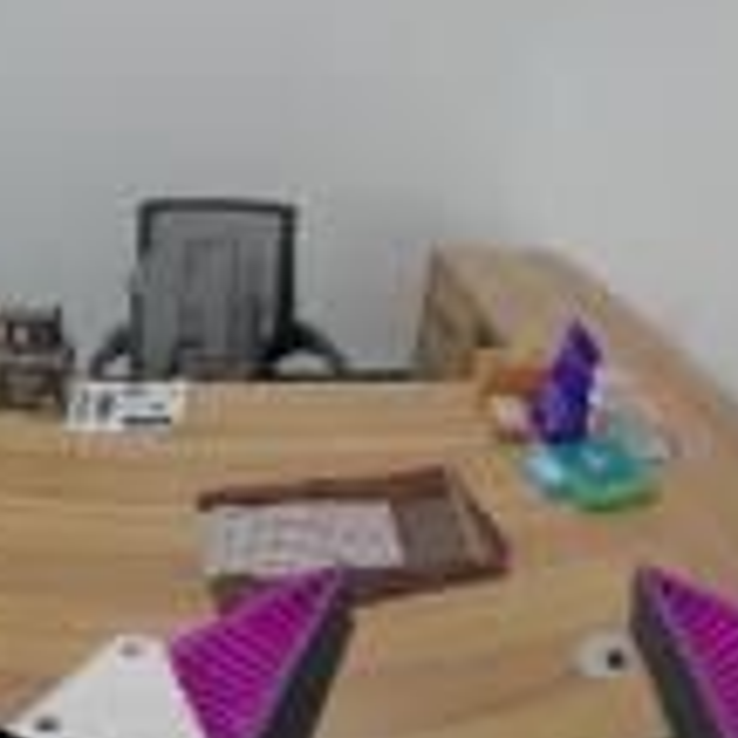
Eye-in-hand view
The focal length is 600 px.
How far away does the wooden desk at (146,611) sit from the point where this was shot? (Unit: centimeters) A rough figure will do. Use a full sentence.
The wooden desk at (146,611) is at a depth of 59 cm.
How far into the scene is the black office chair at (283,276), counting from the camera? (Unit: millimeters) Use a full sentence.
Measured from the camera, the black office chair at (283,276) is 1489 mm away.
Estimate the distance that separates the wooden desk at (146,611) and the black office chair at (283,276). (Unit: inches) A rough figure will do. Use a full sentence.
The distance separating the wooden desk at (146,611) and the black office chair at (283,276) is roughly 40 in.
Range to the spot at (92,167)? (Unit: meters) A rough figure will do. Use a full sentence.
The spot at (92,167) sits 1.74 m from the camera.
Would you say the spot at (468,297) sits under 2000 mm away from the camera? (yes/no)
yes
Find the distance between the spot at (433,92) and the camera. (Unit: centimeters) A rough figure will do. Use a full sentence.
The spot at (433,92) sits 189 cm from the camera.
